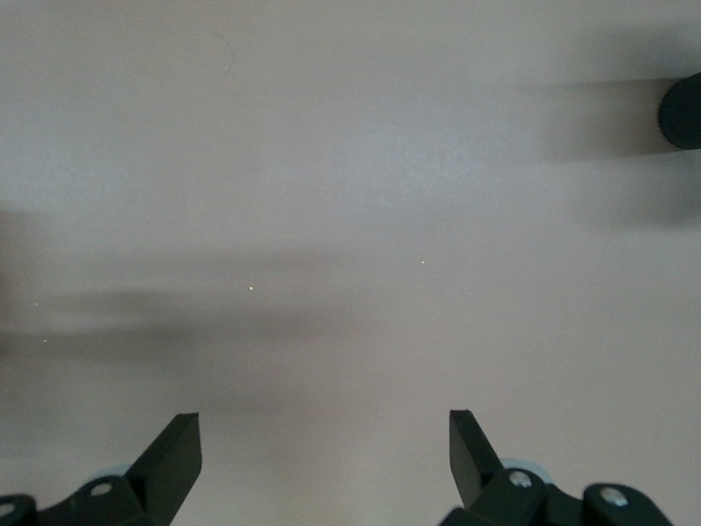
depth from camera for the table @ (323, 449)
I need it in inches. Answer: 25.4 in
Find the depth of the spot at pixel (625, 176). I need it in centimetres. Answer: 57.8 cm
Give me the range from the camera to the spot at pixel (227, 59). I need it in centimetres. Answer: 55.5 cm
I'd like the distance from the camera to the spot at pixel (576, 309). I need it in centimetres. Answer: 60.8 cm
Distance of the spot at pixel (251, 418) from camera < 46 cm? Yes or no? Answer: No
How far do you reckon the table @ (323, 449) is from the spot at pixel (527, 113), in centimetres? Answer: 56.6 cm
